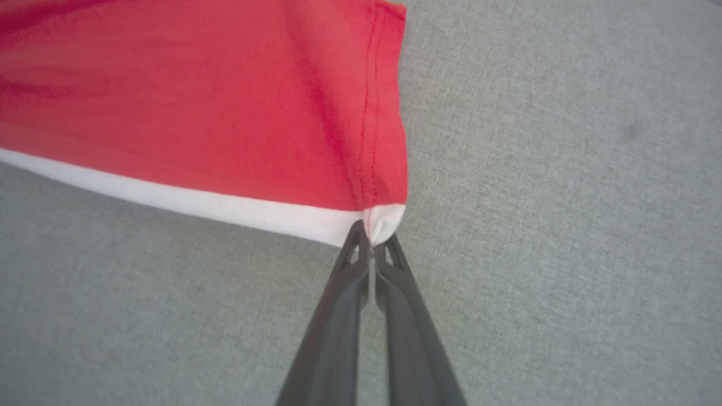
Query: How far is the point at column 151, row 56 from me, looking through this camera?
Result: 15.6 cm
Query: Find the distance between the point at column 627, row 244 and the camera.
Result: 14.3 cm
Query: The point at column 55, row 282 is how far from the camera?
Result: 14.9 cm
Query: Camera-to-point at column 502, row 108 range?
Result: 15.9 cm
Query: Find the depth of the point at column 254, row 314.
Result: 14.1 cm
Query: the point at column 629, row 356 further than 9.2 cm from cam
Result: yes
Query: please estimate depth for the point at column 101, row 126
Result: 14.9 cm
